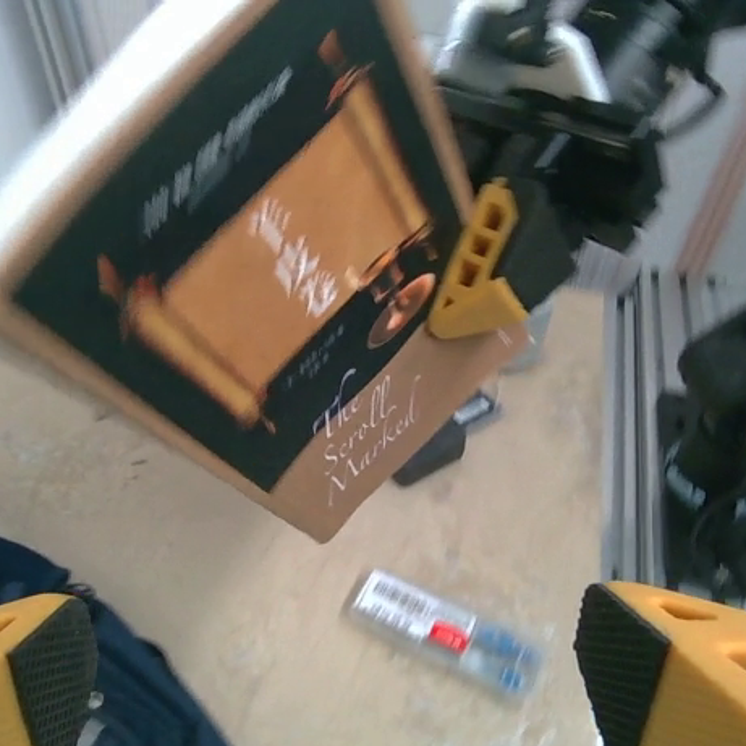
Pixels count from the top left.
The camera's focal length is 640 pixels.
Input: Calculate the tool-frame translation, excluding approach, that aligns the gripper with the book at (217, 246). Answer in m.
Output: 0.033m to the left, 0.030m up
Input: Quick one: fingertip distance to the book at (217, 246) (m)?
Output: 0.116m
